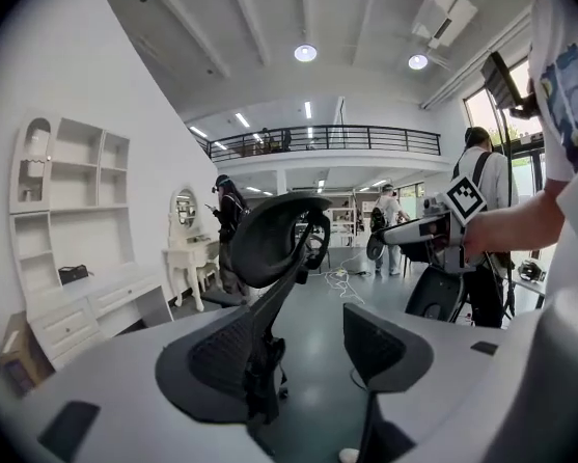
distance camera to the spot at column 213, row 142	4782 mm
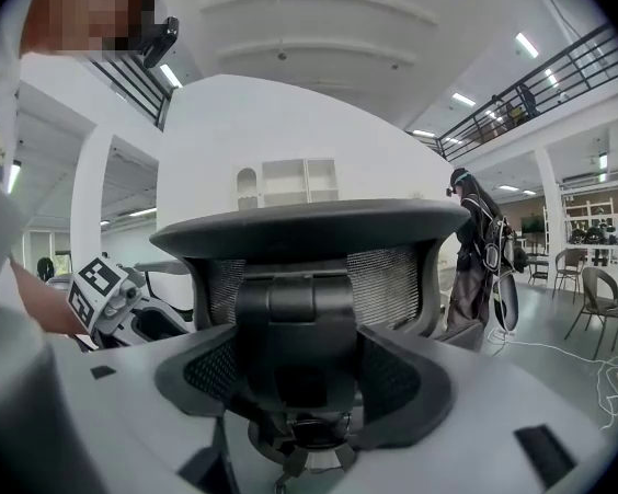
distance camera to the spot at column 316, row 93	1643 mm
